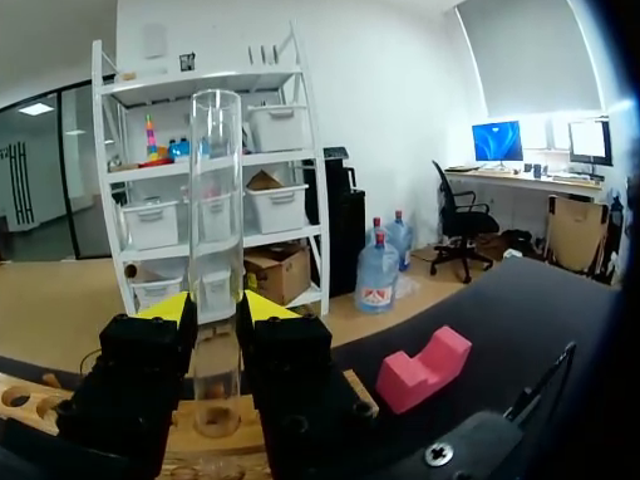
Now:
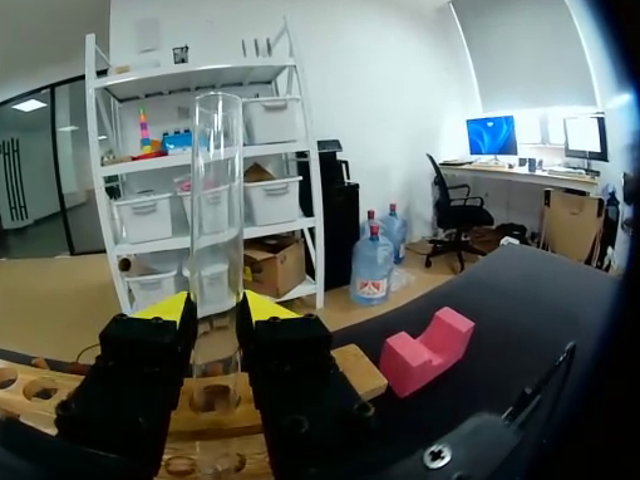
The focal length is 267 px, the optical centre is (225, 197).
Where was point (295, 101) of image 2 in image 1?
[302, 109]
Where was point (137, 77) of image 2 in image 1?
[144, 84]
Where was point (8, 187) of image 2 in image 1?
[14, 190]
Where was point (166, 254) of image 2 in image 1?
[171, 261]
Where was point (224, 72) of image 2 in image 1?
[230, 79]
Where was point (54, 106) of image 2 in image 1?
[61, 110]
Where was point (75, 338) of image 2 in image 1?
[80, 342]
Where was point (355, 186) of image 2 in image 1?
[361, 193]
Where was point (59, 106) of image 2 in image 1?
[66, 110]
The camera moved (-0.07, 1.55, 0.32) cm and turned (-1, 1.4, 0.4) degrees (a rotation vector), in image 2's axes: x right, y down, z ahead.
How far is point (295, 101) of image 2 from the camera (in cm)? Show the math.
In image 1: (302, 109)
Lens distortion: too large to triangulate
Estimated depth ≈ 125.3 cm
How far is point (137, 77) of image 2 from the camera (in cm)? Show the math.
In image 1: (144, 84)
Lens distortion: too large to triangulate
Estimated depth ≈ 123.8 cm
